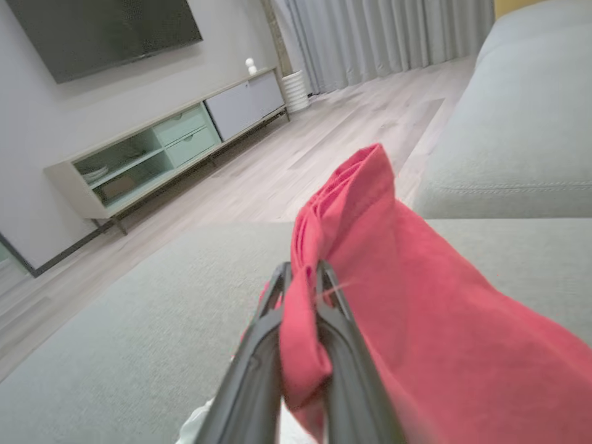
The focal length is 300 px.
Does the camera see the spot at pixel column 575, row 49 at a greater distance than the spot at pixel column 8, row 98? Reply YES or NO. NO
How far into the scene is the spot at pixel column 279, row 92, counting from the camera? 114.4 inches
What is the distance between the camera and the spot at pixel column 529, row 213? 15.7 inches
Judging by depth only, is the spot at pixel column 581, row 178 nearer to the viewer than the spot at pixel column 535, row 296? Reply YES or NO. NO
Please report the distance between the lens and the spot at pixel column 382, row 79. 129.3 inches
